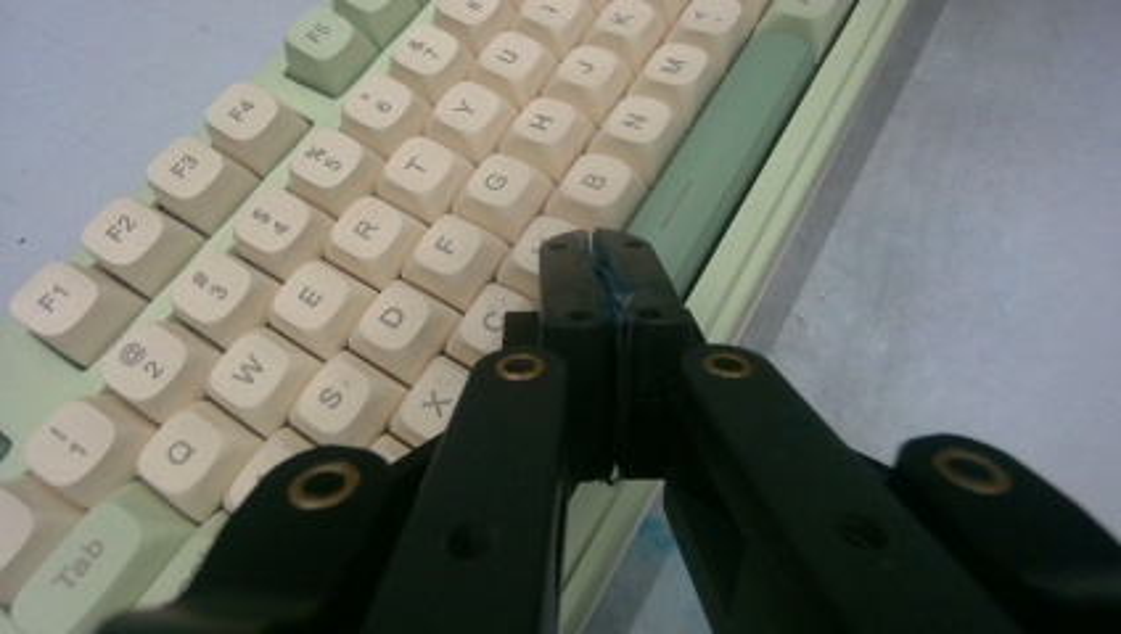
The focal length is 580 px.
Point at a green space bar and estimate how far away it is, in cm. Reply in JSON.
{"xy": [728, 146], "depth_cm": 12.5}
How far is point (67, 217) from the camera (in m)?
0.183
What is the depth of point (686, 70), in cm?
13.3
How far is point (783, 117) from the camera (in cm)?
13.3
